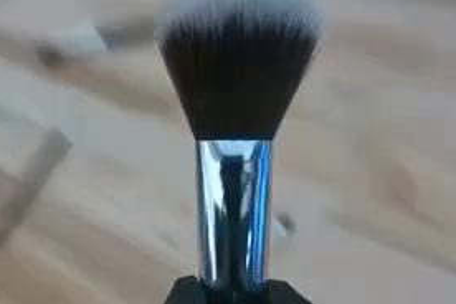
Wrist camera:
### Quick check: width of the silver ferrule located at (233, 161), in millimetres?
About 12 mm.

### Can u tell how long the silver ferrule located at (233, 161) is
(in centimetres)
Estimated 2.6 cm.

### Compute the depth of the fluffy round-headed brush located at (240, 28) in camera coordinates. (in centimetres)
Roughly 8.5 cm.

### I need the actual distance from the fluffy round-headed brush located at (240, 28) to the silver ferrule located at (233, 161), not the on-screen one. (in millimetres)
~21 mm

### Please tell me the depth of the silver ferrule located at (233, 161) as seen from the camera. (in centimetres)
Estimated at 9.2 cm.

